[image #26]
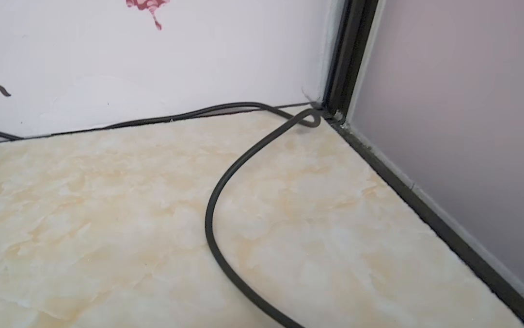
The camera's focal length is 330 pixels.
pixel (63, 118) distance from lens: 0.441 m
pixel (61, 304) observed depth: 0.219 m
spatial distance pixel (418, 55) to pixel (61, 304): 0.454 m
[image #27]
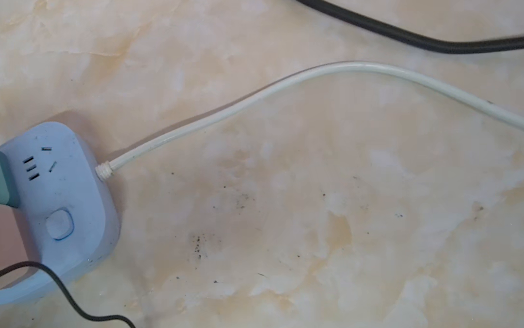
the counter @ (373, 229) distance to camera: 0.225 m
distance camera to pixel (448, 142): 0.245 m
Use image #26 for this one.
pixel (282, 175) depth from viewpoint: 0.381 m
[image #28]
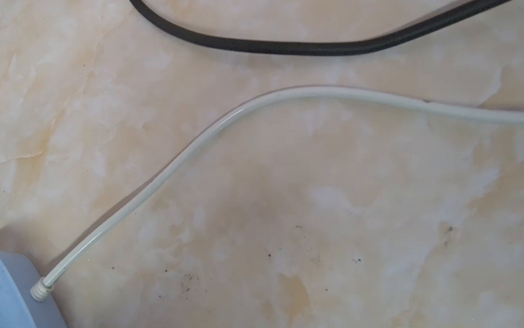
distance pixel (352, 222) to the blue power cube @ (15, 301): 0.201 m
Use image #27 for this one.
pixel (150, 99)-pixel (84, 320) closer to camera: pixel (84, 320)
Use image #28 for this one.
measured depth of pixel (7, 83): 0.242 m
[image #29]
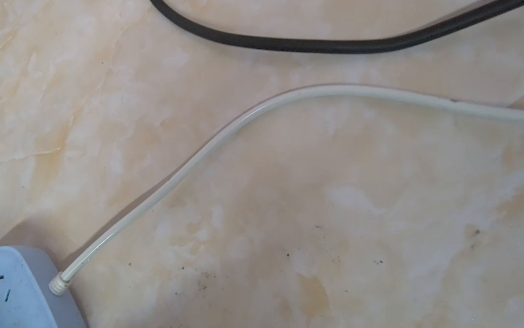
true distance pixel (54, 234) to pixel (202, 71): 0.156 m
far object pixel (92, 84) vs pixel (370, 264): pixel (92, 84)
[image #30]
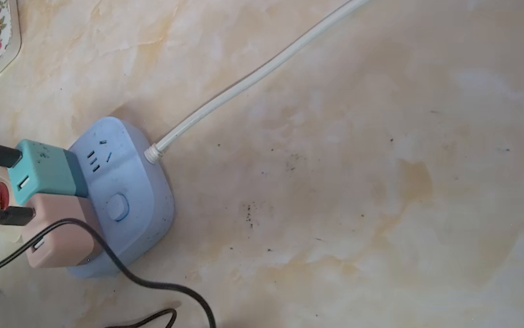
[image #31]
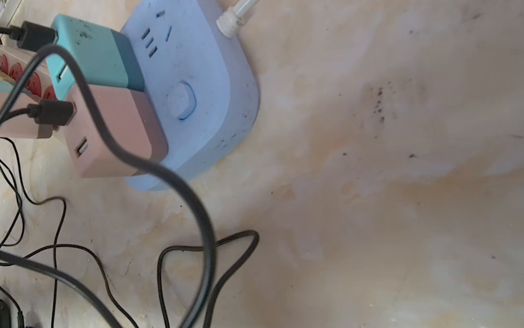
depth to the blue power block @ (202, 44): 0.166 m
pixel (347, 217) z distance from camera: 0.162 m
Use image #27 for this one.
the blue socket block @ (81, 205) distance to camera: 0.183 m
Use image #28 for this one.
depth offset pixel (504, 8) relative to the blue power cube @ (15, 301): 0.048 m
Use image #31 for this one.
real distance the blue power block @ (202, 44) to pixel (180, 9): 0.026 m
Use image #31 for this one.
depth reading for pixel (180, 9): 0.174 m
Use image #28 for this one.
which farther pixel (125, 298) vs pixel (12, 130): pixel (12, 130)
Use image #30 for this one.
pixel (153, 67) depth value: 0.265 m
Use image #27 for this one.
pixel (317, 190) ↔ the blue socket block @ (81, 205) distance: 0.153 m
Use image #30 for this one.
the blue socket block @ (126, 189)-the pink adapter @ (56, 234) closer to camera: the pink adapter
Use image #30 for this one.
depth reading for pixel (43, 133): 0.297 m
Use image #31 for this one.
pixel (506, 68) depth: 0.139 m
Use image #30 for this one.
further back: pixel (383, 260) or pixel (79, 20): pixel (79, 20)
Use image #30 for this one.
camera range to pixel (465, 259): 0.182 m
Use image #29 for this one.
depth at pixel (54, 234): 0.212 m
